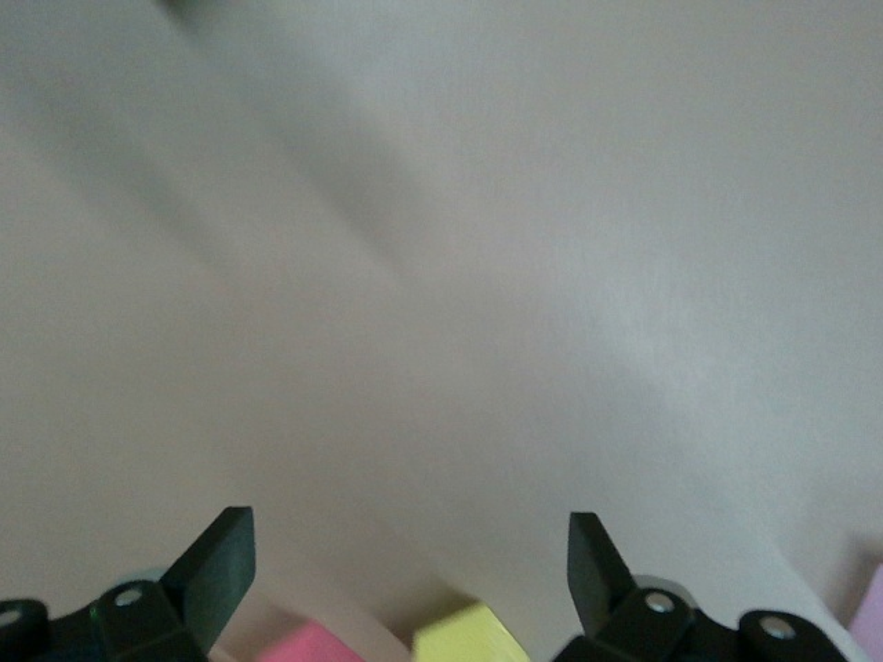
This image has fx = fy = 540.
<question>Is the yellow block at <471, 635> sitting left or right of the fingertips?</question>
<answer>right</answer>
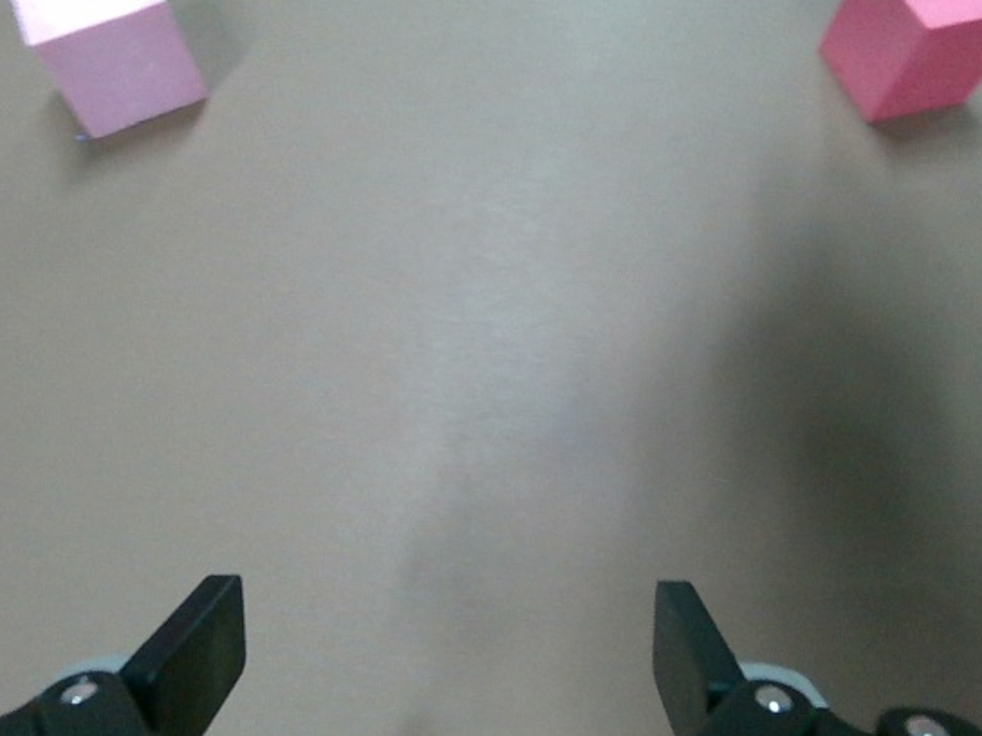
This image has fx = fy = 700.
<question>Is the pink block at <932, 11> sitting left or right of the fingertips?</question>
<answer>right</answer>
